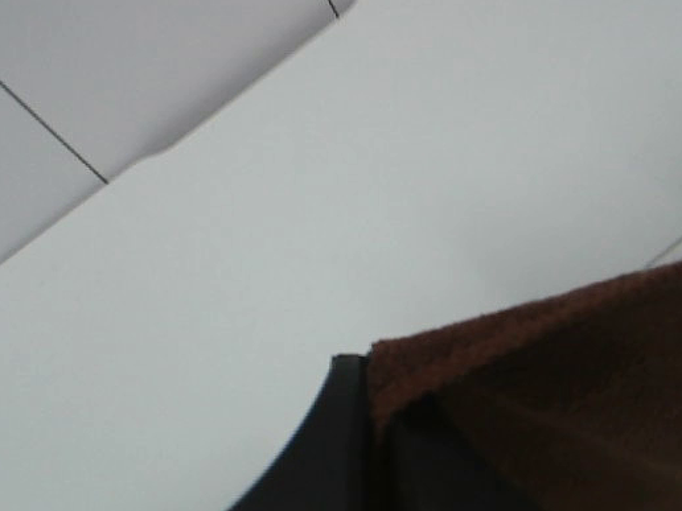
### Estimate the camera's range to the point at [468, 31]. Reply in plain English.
The point at [468, 31] sits 76.9 cm from the camera.

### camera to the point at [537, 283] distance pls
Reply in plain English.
Judging by eye, the point at [537, 283] is 53.3 cm from the camera.

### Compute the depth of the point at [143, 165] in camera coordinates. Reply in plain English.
From the lens, the point at [143, 165] is about 92.8 cm away.

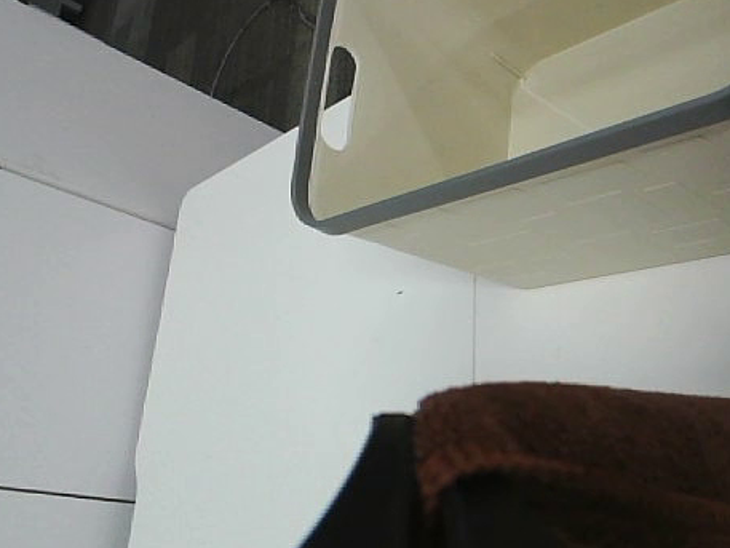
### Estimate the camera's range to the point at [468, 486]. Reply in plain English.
The point at [468, 486] sits 9.3 cm from the camera.

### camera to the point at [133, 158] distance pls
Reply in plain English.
Judging by eye, the point at [133, 158] is 127.9 cm from the camera.

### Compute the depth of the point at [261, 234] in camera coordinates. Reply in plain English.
From the lens, the point at [261, 234] is about 101.6 cm away.

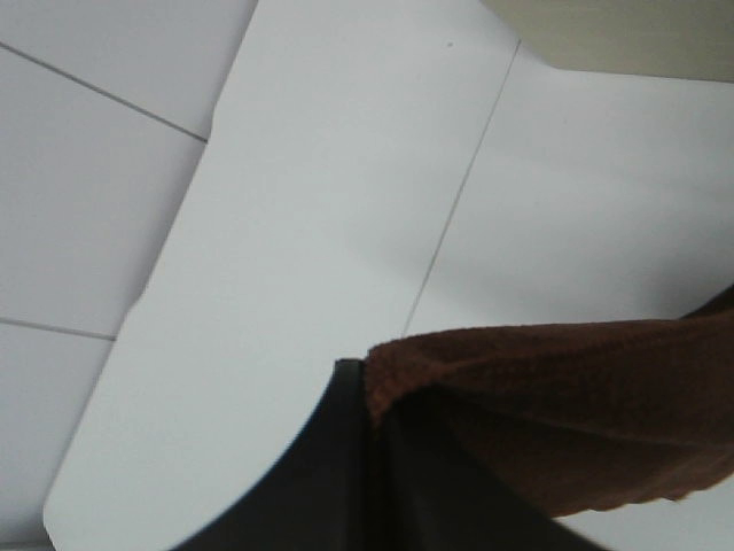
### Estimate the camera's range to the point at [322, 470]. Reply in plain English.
The point at [322, 470] sits 7.7 cm from the camera.

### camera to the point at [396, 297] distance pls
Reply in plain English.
Judging by eye, the point at [396, 297] is 62.9 cm from the camera.

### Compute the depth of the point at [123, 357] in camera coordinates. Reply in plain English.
From the lens, the point at [123, 357] is about 100.2 cm away.

